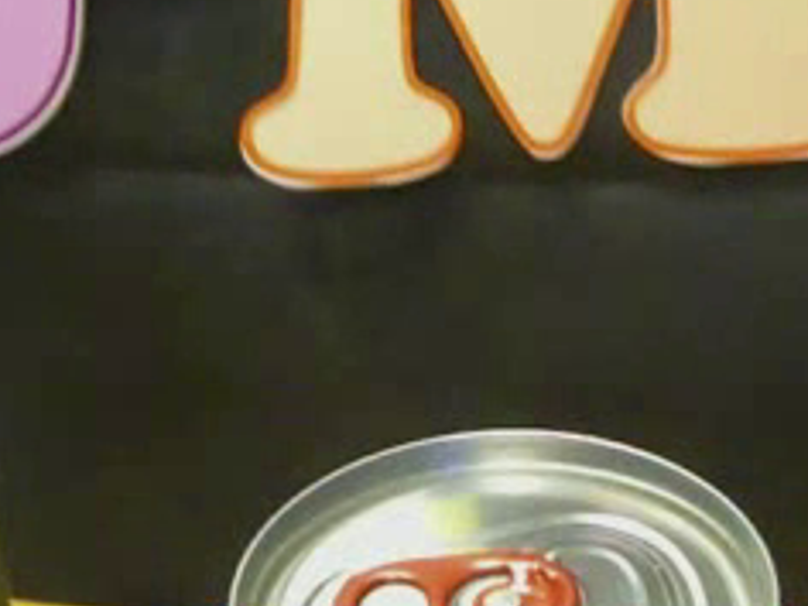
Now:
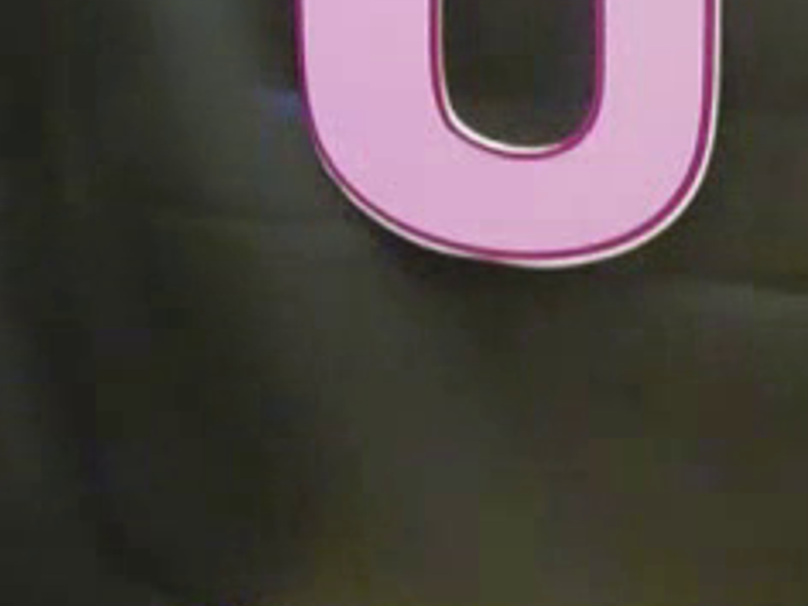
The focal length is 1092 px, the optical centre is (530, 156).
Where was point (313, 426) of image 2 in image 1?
out of view
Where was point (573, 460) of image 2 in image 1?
out of view
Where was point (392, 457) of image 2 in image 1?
out of view
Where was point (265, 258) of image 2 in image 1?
out of view
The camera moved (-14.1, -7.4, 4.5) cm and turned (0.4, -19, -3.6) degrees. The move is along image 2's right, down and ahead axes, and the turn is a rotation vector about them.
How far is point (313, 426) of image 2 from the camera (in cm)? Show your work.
In image 1: out of view, so can't triangulate
Depth by eye ≈ 67.6 cm
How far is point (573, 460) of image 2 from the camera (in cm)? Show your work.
In image 1: out of view, so can't triangulate
Depth by eye ≈ 62.0 cm
